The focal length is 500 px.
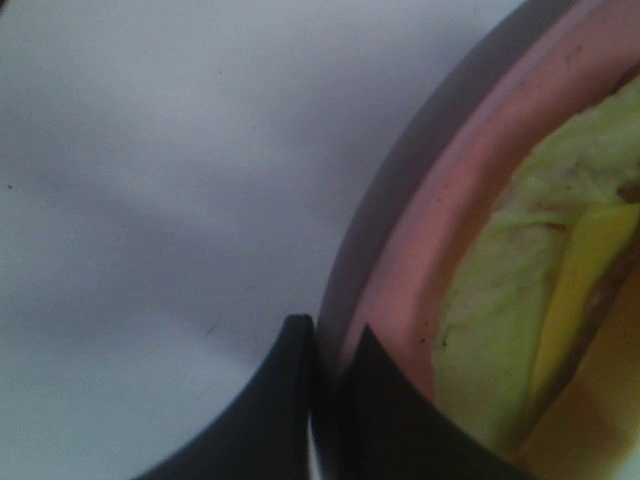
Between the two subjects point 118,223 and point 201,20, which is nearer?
point 201,20

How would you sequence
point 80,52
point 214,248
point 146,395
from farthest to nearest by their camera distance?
point 146,395 > point 214,248 > point 80,52

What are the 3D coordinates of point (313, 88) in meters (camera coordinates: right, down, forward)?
(-0.003, -0.058, 0.220)

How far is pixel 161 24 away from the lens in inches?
7.37

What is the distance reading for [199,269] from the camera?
0.239 m

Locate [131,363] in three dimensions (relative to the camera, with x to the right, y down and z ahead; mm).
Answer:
(-92, 70, 246)

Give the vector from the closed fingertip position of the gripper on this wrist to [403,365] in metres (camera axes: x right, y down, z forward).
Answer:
(0.021, 0.005, 0.005)

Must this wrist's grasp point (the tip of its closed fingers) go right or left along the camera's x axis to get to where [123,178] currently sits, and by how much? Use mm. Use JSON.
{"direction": "left", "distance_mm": 81}

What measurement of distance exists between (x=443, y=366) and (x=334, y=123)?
0.449ft

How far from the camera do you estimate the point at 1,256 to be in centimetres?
20.0

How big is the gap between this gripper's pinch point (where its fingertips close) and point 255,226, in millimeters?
127

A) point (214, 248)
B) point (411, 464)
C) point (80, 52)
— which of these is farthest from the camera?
point (214, 248)

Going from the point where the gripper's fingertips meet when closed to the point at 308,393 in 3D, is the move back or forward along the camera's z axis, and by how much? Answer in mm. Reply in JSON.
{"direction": "back", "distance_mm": 22}

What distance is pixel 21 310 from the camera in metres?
0.213

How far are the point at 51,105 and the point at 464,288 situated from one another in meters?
0.159

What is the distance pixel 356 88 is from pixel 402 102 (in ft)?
0.088

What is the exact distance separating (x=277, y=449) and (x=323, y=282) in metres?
0.207

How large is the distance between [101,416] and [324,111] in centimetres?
18.7

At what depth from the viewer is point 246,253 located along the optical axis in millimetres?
245

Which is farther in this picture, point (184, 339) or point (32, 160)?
point (184, 339)

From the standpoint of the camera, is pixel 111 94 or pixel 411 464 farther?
pixel 111 94

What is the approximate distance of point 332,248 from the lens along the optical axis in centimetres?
26.5

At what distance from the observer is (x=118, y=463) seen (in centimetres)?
27.1

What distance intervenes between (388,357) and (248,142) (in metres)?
0.146

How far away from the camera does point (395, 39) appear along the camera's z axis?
0.738 feet

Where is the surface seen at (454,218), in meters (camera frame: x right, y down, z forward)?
(0.031, -0.001, 0.114)

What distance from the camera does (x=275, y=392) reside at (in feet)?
0.269
